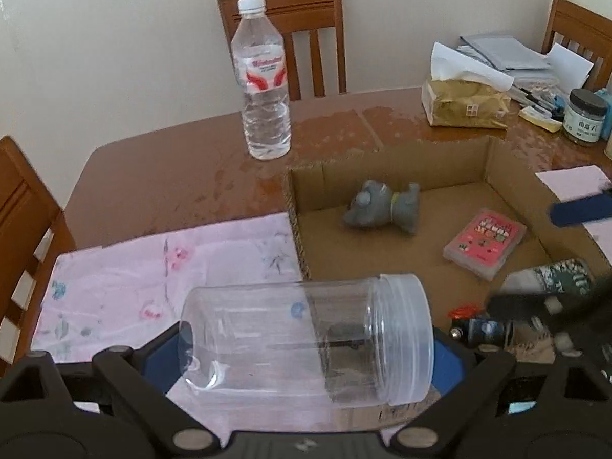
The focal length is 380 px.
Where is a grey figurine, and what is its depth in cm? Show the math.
Pixel: (373, 208)
Edge pixels: (351, 201), (418, 208)
Size in pixels = √((418 − 351)² + (208 − 201)²) = 67 px
Physical size ≈ 6.5 cm
Distance from the camera = focal length × physical size ÷ size in pixels = 380 × 6.5 ÷ 67 = 36.9 cm
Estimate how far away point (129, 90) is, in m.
1.137
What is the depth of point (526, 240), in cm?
34.4
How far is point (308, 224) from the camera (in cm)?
39.8
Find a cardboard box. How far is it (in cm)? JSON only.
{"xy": [461, 178], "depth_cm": 42.3}
